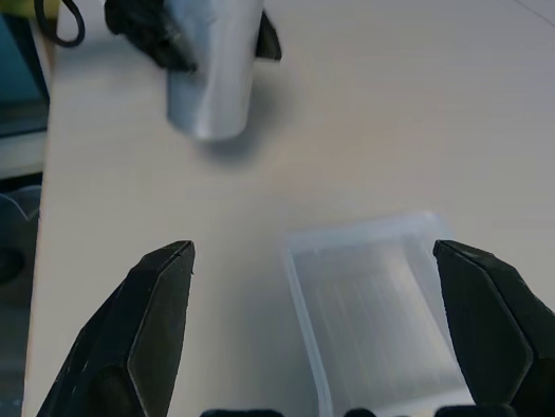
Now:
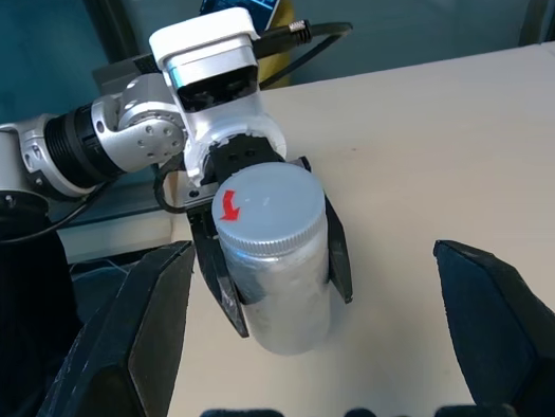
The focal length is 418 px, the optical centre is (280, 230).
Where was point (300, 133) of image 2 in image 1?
hidden
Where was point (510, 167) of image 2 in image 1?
[397, 43]
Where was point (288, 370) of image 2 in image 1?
[184, 205]
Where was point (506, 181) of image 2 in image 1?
[394, 53]
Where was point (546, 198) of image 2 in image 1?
[427, 67]
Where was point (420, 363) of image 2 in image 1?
[312, 192]
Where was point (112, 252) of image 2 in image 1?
out of view
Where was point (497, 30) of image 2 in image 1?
out of view
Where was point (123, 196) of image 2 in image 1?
out of view
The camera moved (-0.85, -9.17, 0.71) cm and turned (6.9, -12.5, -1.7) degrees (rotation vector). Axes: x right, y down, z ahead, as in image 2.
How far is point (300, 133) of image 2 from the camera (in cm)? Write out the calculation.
Match in image 1: hidden, so can't triangulate
Estimated depth ≈ 60.7 cm
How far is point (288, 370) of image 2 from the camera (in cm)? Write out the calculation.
Match in image 1: (184, 205)
Lens distortion: small
Without the rotation = (184, 205) rotated by (-6.9, 12.5, 1.7) degrees = (277, 254)
Shift in y = 254 − 370 = -116 px
Pixels from centre = 254 − 230 = 24 px
Depth = (focal length × move down − pixels from centre × move ahead) / shift = (418 × (-9.17) − 24 × 0.71) / (-116) = (-3833.06 − 17.04) / (-116) = -3850.1 / (-116) = 33.2 cm
